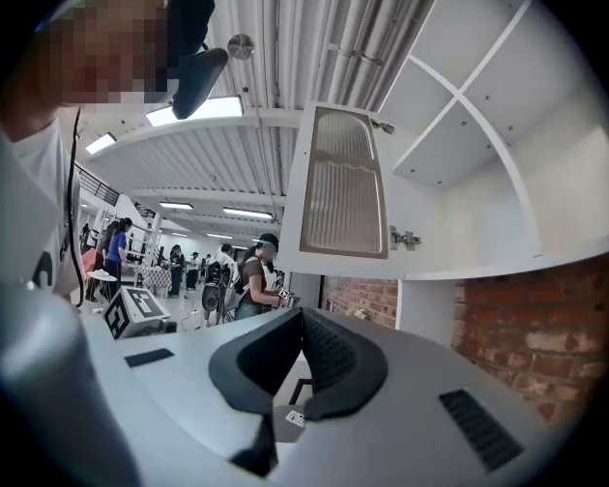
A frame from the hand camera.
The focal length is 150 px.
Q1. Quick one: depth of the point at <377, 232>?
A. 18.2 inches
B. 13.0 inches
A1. B

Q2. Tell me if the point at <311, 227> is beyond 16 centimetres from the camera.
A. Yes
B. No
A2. A

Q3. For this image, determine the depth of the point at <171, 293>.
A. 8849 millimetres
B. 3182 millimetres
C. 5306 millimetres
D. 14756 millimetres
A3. B

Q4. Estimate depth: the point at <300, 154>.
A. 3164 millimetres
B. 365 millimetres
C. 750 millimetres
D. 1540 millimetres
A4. B

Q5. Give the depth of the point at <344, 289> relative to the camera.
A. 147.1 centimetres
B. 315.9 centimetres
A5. A

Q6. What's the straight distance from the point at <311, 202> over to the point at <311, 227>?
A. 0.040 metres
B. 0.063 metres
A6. B

